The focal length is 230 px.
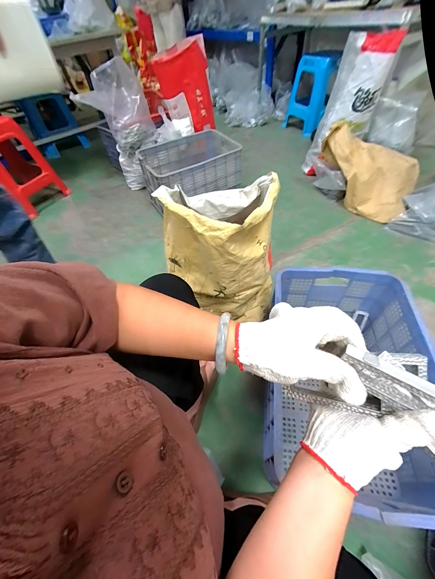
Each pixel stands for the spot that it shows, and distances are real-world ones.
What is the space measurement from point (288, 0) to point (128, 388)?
2906 mm

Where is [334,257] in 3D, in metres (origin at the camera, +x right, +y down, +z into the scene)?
(0.544, -0.147, 1.090)

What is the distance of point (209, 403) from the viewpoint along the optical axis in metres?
0.761

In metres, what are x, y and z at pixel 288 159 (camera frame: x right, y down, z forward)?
(0.541, -0.990, 1.785)

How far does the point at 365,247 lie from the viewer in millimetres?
1116

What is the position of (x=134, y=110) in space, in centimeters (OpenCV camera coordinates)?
(-49.8, -107.7, 140.3)

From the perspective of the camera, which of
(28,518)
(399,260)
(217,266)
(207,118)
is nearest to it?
(28,518)

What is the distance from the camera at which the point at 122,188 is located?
1675 millimetres

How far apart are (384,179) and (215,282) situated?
1.150 m

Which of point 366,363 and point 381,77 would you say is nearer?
point 366,363

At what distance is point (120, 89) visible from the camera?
1.418 m

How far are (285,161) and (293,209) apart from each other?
66.6cm

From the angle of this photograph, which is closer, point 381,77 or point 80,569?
point 80,569

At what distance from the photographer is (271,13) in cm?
190.3

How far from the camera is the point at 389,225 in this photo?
118.0 cm

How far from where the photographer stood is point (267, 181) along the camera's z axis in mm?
650

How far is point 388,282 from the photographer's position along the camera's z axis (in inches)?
26.37

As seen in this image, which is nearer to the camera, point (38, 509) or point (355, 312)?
point (38, 509)

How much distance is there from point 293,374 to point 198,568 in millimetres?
153

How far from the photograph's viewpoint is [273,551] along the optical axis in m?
0.216

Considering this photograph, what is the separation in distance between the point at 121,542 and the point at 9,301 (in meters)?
0.182

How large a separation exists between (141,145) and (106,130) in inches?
13.19

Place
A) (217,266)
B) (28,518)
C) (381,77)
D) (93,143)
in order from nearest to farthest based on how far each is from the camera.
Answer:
(28,518) < (217,266) < (381,77) < (93,143)
